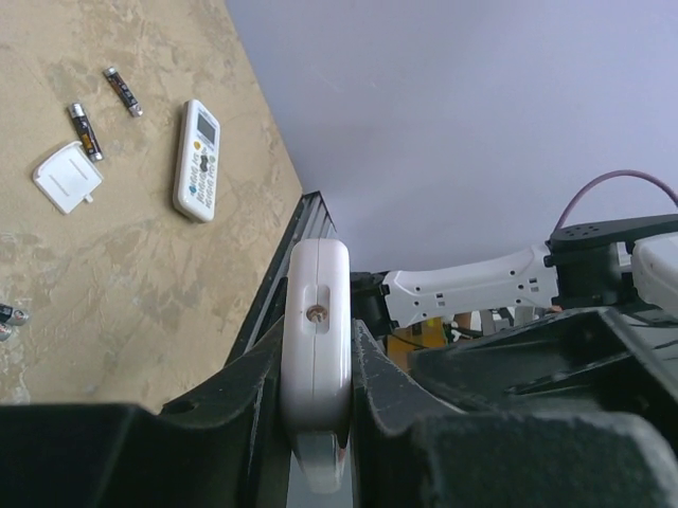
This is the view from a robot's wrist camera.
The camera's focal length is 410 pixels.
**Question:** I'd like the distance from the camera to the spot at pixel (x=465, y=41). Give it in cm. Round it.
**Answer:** 62 cm.

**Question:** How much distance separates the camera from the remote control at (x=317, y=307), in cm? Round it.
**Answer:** 10 cm.

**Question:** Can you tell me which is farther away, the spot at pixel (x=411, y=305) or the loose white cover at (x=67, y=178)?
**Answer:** The spot at pixel (x=411, y=305).

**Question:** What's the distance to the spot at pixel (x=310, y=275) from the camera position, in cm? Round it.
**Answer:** 11 cm.

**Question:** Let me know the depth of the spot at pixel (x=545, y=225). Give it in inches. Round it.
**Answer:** 31 in.

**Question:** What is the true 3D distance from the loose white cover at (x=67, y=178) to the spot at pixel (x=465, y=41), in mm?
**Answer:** 572 mm.

